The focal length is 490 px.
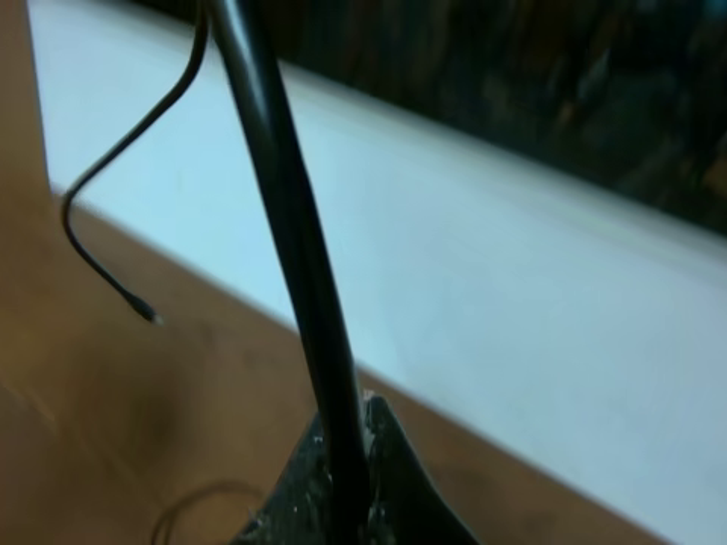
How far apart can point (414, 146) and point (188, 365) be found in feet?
1.435

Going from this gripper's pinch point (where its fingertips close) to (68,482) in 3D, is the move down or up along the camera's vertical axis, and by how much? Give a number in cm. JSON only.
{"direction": "down", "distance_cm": 19.9}

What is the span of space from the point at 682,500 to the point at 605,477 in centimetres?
8.7

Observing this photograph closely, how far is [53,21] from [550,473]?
1050 mm

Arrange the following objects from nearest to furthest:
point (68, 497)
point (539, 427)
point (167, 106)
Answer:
point (68, 497), point (539, 427), point (167, 106)

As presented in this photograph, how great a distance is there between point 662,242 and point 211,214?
24.75 inches

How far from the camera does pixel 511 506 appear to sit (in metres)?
0.651

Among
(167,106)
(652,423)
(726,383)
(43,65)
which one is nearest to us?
(726,383)

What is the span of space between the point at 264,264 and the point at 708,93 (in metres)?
0.639

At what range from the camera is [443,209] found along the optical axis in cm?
62.0

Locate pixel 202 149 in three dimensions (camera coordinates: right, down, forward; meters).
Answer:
(-0.250, -0.191, 0.749)

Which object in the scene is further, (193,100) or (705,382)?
(193,100)

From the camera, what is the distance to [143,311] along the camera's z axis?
759mm

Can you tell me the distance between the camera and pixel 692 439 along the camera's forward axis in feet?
1.963

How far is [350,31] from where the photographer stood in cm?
73.0

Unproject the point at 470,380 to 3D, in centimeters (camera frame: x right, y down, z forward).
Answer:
(15.0, 15.3, 70.4)

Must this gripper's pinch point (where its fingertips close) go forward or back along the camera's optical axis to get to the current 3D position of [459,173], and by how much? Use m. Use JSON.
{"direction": "forward", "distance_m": 0.499}

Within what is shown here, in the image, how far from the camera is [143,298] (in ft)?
2.564

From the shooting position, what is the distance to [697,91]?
61.5 centimetres

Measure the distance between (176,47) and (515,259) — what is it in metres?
0.561

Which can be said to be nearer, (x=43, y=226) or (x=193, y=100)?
(x=193, y=100)

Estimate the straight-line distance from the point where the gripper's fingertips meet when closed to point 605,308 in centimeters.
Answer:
56.3

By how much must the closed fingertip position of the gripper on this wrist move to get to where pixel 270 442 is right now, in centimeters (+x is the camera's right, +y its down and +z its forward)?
(-11.7, 18.7, 53.8)

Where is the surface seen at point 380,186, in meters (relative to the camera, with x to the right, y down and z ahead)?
(0.022, -0.112, 0.645)

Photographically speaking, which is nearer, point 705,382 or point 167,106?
point 705,382

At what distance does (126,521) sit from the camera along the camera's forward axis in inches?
20.12

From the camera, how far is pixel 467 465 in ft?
2.251
